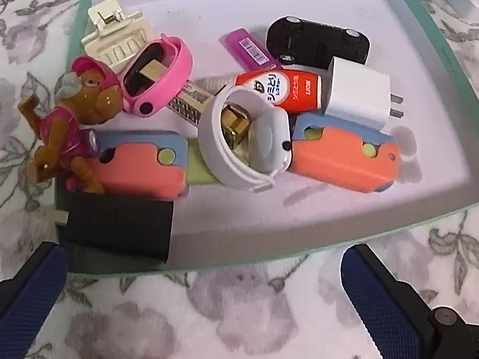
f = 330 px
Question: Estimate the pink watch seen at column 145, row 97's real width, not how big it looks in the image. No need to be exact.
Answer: about 6 cm

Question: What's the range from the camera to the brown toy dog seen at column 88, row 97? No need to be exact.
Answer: about 17 cm

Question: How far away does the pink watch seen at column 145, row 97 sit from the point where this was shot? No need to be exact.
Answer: about 19 cm

